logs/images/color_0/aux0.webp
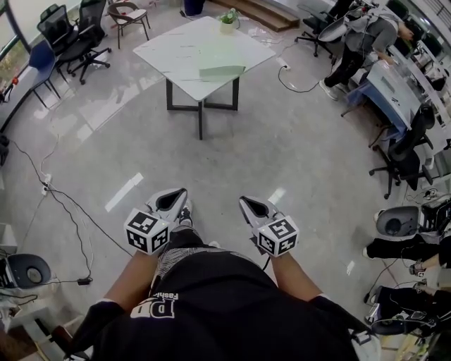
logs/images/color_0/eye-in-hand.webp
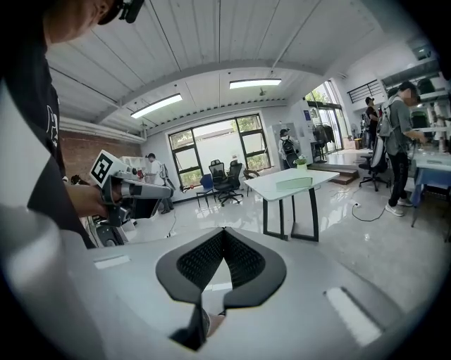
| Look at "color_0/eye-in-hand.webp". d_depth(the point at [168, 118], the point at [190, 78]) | 1.4 m |
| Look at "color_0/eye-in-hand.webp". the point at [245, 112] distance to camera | 3.5 m |
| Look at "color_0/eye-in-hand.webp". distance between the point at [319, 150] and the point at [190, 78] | 4.8 m |
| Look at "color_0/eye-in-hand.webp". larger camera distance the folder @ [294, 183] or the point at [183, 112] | the point at [183, 112] |
